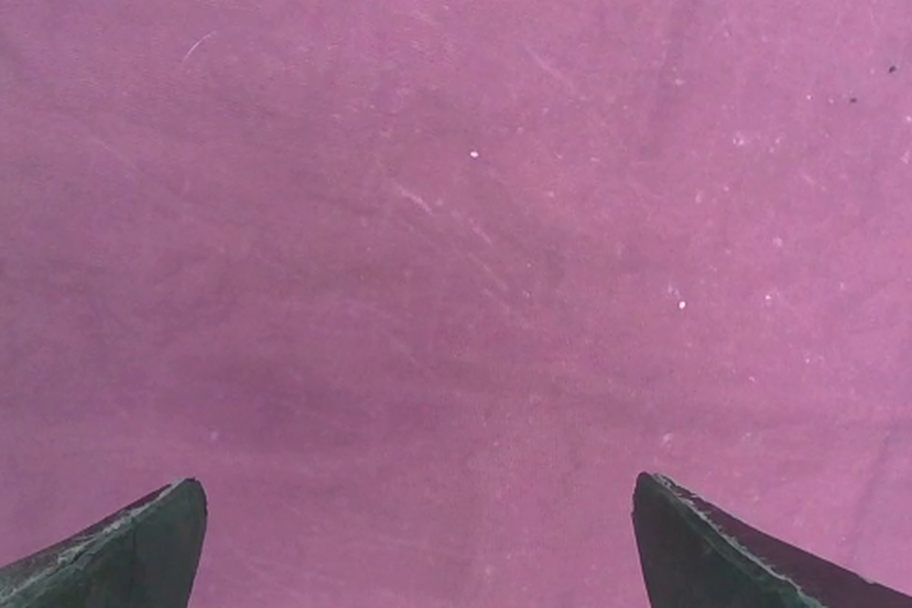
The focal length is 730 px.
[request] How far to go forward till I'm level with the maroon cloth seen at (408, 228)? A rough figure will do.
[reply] about 4 in
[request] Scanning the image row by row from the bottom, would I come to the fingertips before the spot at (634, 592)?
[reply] no
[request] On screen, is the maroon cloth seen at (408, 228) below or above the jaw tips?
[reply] above
